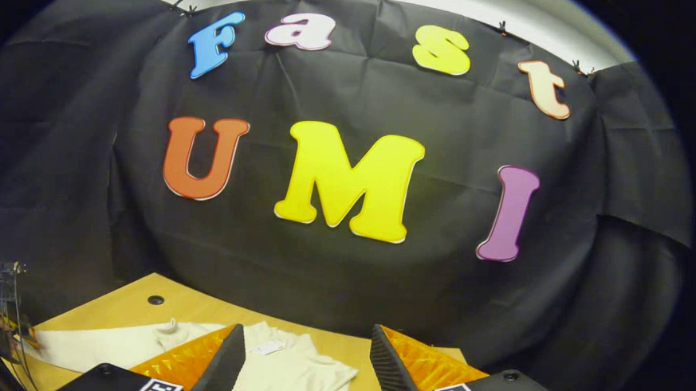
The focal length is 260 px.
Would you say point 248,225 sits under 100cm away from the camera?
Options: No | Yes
Yes
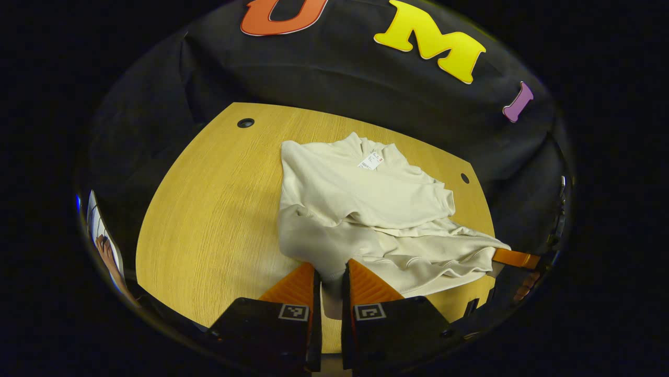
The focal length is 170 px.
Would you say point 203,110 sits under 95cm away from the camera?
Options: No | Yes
Yes
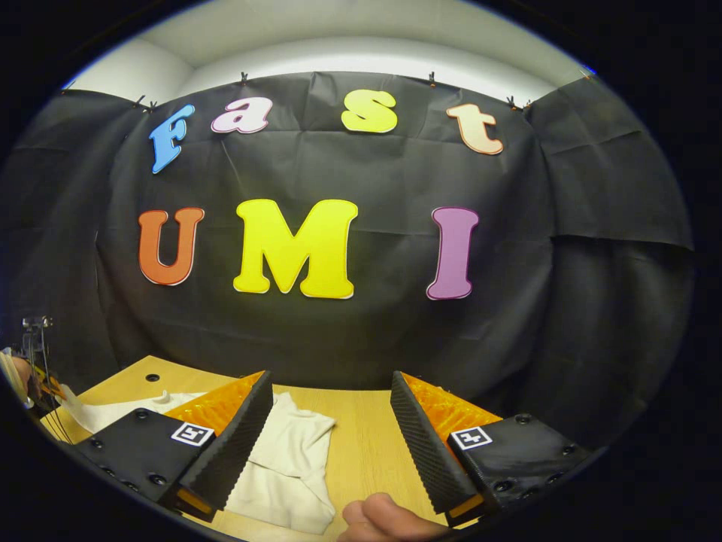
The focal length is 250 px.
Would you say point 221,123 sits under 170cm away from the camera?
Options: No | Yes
Yes
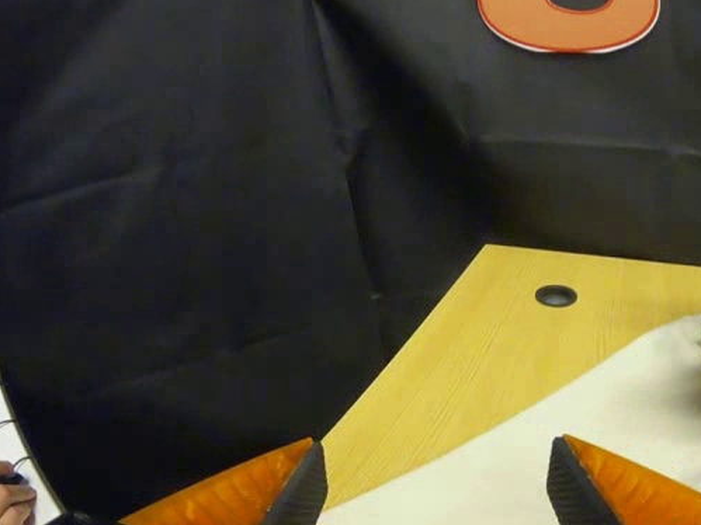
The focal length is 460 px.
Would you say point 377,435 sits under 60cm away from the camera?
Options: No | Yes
Yes
